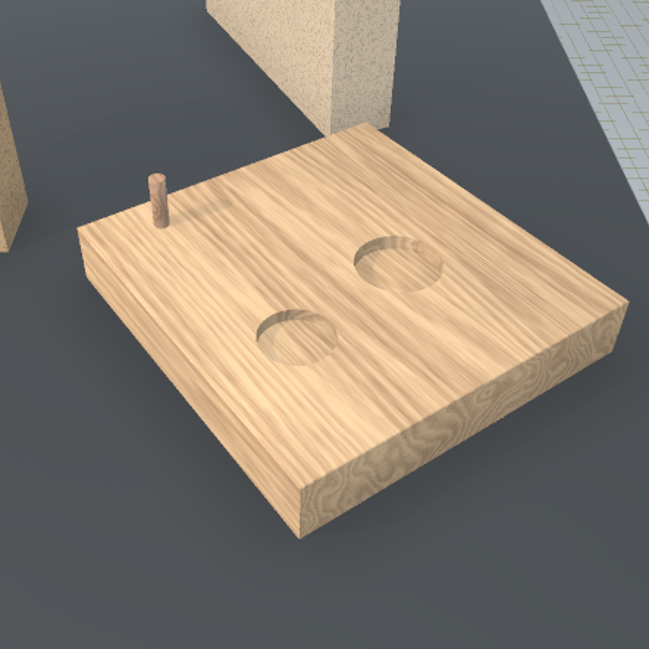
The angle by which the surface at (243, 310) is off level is 0°.
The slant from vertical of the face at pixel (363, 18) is 0°.
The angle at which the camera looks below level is 43°.
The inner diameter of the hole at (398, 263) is 4.7 cm.
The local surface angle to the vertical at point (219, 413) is 0°.
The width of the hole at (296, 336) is 3.9 cm.
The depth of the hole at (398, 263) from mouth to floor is 0.9 cm.
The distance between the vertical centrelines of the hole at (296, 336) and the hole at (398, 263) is 7.7 cm.
